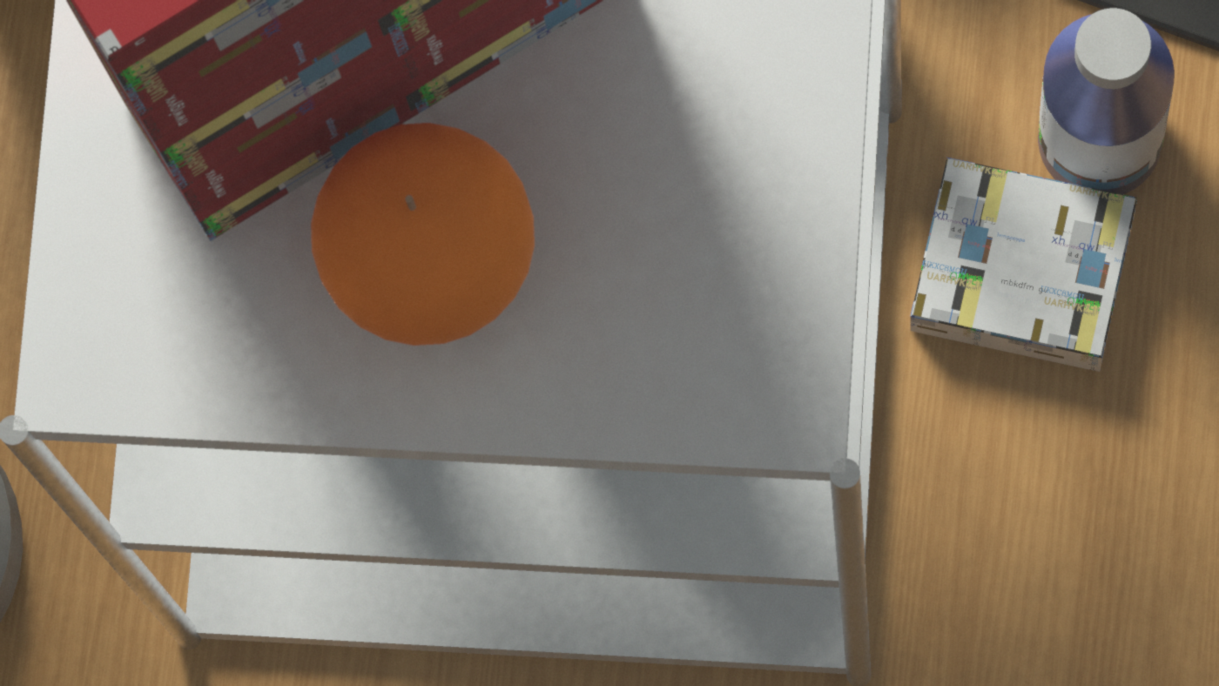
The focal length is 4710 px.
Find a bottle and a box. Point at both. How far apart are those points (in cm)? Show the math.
Bottle: at (1105, 102), depth: about 191.0 cm
Box: at (1023, 264), depth: about 198.5 cm
Offset in the image plane: about 7.0 cm
Depth offset = 198.5 - 191.0 = 7.5 cm
Total distance = sqrt(offset in the image plane^2 + depth offset^2) = sqrt(7.0^2 + 7.5^2) = 10.3 cm
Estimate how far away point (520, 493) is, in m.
1.789
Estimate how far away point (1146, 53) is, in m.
1.889
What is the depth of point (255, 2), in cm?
144.0
